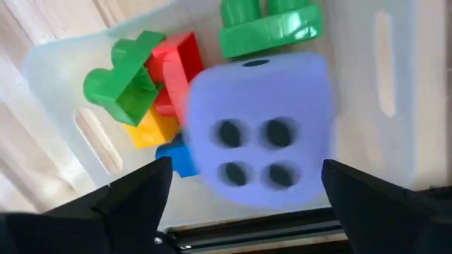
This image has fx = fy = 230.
Projected onto the approach axis, the distance from the fingertips to the purple dotted die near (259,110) comes to 0.6 inches.
To line the gripper up with the purple dotted die, it should move 0.2 inches right and 0.9 inches up.
From the fingertips, the distance to the yellow brick comes to 3.4 inches.
